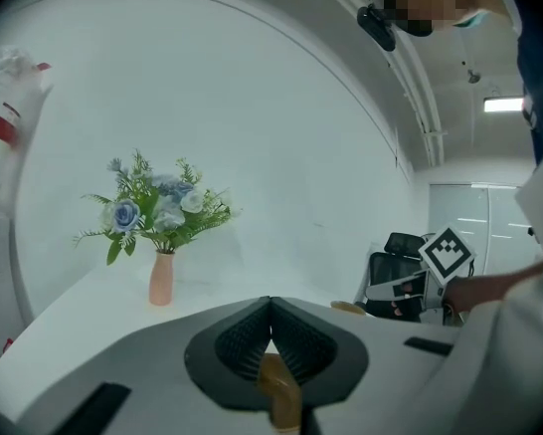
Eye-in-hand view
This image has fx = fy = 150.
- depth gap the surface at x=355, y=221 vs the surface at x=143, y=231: 73.9 centimeters
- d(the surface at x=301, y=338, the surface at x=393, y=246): 136.1 centimeters
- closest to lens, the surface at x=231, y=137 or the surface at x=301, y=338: the surface at x=301, y=338
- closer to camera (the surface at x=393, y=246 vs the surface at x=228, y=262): the surface at x=228, y=262
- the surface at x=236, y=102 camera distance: 48.8 centimeters
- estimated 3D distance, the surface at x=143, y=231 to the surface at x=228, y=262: 34.4 centimeters
